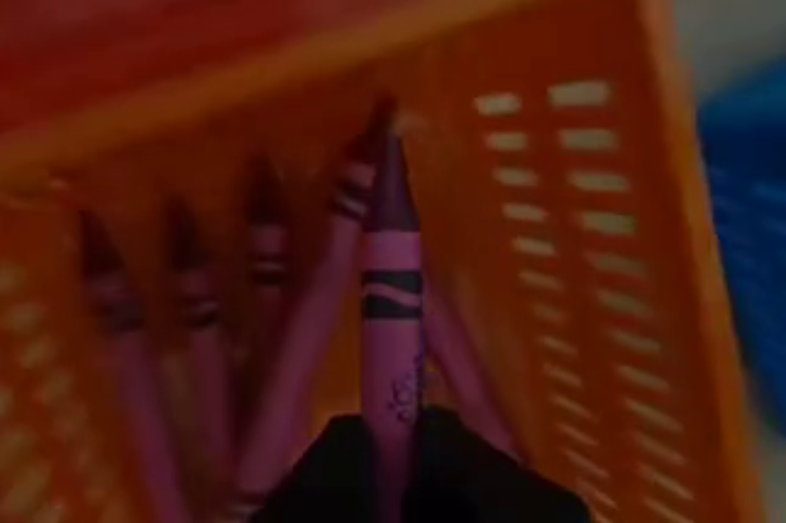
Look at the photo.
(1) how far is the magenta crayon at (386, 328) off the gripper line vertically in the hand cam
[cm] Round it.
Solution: Up by 2 cm.
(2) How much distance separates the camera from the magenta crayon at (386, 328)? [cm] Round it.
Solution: 10 cm.
